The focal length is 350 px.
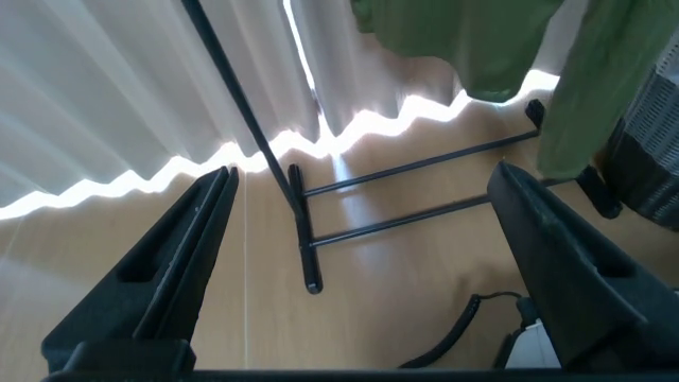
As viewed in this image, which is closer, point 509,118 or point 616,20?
point 616,20

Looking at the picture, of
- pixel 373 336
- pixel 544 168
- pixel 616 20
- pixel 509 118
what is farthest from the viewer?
pixel 509 118

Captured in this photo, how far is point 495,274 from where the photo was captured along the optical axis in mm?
809

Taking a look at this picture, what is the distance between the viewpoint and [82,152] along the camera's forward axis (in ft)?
3.411

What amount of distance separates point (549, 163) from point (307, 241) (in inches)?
23.03

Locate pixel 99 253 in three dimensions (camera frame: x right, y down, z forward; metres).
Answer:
(-0.748, 0.198, 1.082)

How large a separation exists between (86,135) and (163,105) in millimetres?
263

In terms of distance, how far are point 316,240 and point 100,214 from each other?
783 mm

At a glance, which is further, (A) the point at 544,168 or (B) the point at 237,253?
(B) the point at 237,253

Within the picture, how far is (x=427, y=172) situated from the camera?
0.994 m

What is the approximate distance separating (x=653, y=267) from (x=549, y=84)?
57.9 centimetres

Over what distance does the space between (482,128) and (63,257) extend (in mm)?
1380

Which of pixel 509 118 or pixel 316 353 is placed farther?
pixel 509 118

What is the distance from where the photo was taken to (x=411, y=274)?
844 millimetres

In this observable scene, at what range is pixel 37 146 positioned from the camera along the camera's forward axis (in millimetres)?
1005

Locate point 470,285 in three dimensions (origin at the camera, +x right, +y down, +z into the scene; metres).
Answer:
(0.316, 0.223, 0.804)

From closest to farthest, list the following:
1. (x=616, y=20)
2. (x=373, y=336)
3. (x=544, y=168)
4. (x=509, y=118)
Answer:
(x=616, y=20) → (x=544, y=168) → (x=373, y=336) → (x=509, y=118)

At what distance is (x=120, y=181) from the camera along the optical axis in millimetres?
1183

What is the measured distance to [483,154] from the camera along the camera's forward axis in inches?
38.86

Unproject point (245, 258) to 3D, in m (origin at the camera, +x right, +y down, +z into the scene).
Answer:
(-0.251, 0.189, 0.962)

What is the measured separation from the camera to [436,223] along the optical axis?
903mm

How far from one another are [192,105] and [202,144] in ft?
0.519

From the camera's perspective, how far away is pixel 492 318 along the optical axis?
2.501ft
